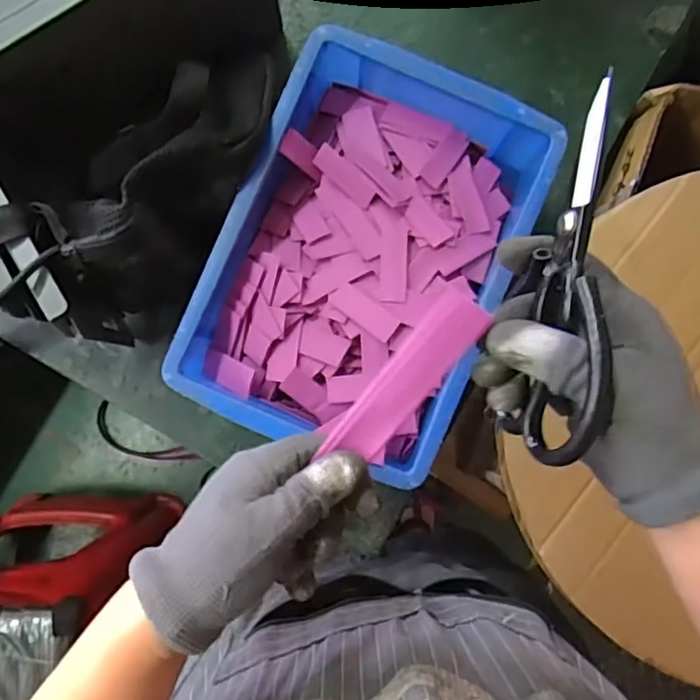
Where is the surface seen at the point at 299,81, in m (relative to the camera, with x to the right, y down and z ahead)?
(-0.037, -0.197, 0.452)

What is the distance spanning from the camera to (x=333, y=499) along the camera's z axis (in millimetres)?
301

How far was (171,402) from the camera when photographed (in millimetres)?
524

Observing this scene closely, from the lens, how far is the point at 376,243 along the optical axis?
471mm

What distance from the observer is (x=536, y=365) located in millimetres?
269

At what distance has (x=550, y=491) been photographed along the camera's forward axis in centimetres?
45.1

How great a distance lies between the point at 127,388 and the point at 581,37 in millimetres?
497

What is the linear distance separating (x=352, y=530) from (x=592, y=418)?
0.306m

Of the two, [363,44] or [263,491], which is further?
[363,44]

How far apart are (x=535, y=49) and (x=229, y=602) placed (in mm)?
504

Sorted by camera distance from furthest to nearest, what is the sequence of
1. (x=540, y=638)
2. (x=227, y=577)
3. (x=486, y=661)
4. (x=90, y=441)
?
1. (x=90, y=441)
2. (x=540, y=638)
3. (x=486, y=661)
4. (x=227, y=577)

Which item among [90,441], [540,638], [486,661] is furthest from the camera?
[90,441]

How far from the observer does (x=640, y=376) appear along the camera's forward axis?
0.271m

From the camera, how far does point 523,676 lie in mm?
333

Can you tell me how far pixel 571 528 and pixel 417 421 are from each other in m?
0.135

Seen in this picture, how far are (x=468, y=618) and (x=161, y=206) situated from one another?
0.351 metres

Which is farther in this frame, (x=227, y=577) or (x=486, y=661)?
(x=486, y=661)

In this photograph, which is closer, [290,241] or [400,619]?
[400,619]

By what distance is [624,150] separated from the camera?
0.542 metres

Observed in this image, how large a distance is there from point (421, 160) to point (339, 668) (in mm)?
363

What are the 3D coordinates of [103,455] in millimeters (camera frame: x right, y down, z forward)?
(-500, 214, 1247)

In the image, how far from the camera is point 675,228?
46.7cm

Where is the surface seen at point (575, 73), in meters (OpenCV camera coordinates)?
(0.197, -0.242, 0.538)
